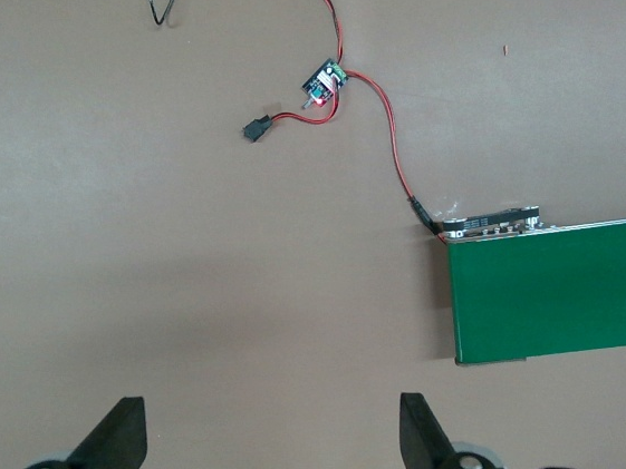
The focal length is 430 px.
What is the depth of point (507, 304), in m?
0.508
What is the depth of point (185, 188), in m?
0.571
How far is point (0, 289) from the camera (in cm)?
60.2
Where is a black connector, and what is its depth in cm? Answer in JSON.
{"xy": [258, 126], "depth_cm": 54.4}
